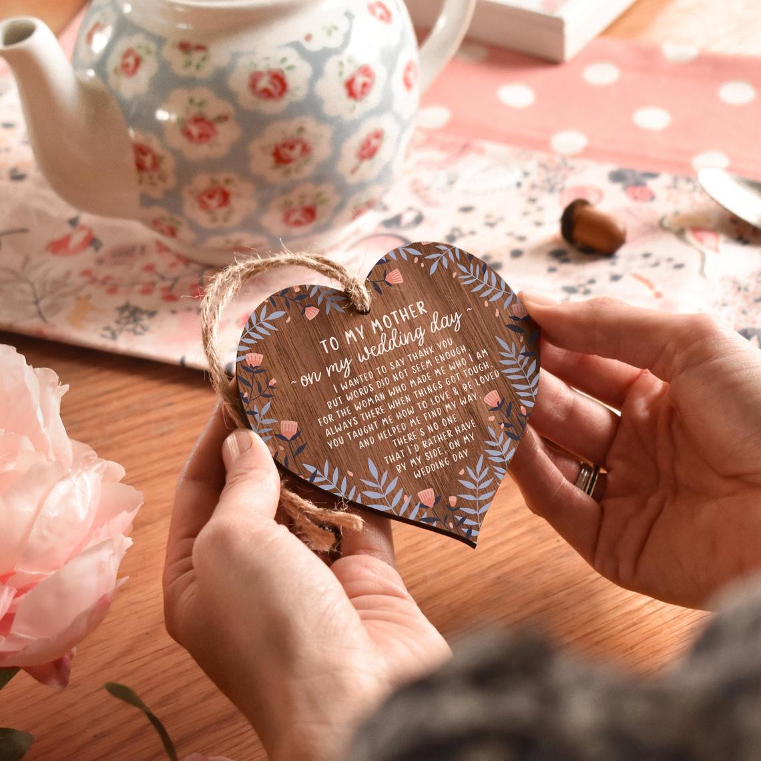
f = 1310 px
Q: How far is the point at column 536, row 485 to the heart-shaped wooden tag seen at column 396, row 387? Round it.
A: about 8cm
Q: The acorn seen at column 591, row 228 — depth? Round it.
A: about 55cm
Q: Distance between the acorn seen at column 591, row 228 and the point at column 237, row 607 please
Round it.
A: about 26cm
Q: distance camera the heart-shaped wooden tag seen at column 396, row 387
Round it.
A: about 42cm
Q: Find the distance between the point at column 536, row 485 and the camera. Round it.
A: about 47cm
